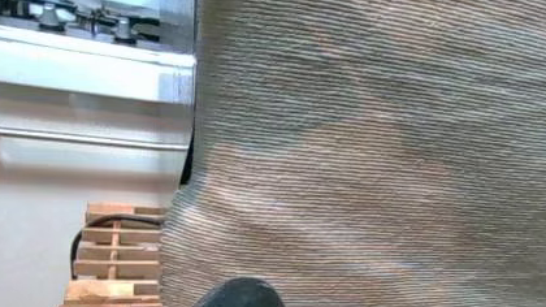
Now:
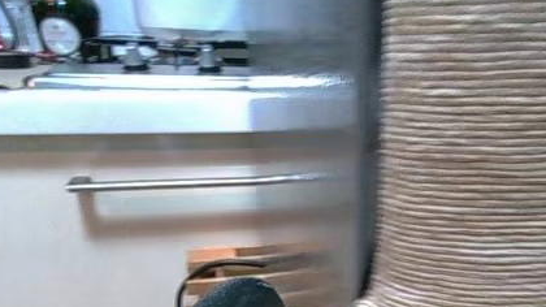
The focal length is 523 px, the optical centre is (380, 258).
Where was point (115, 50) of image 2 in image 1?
[32, 8]
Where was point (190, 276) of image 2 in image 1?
[87, 225]
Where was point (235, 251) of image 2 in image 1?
[134, 209]
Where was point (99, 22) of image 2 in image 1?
out of view
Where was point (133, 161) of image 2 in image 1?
[40, 114]
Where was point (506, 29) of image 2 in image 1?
[249, 30]
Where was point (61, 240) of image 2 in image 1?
out of view
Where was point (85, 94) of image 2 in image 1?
out of view
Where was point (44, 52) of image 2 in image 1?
out of view
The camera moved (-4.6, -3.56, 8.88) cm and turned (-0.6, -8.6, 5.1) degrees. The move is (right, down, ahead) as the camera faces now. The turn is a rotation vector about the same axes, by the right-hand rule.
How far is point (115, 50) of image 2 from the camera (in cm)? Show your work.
In image 1: (32, 8)
Lens distortion: small
Without the rotation = (32, 8) rotated by (0.6, 8.6, -5.1) degrees = (116, 49)
Disparity in x = 116 − 115 = 1 px, too small to triangulate
Depth by eye ≈ 76.2 cm
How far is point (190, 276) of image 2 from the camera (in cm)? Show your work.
In image 1: (87, 225)
Lens distortion: small
Without the rotation = (87, 225) rotated by (0.6, 8.6, -5.1) degrees = (181, 243)
Disparity in y = 243 − 276 = -33 px
Pixels from centre = 243 − 258 = -15 px
Depth = (focal length × move down − pixels from centre × move ahead) ÷ disparity = (523 × (-3.56) − (-15) × 8.88) ÷ (-33) = (-1861.88 − (-133.2)) ÷ (-33) = -1728.68 ÷ (-33) = 52.4 cm
